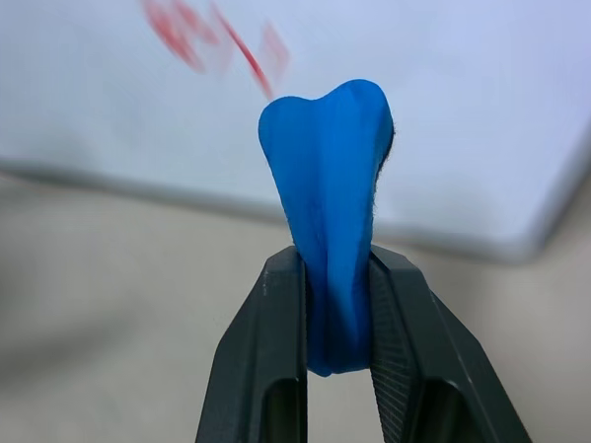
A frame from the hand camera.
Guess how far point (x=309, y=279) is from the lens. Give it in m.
0.084
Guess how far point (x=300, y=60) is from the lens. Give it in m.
0.147
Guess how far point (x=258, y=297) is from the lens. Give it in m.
0.073
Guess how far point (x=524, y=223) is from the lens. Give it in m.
0.174
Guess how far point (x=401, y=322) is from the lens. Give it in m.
0.069
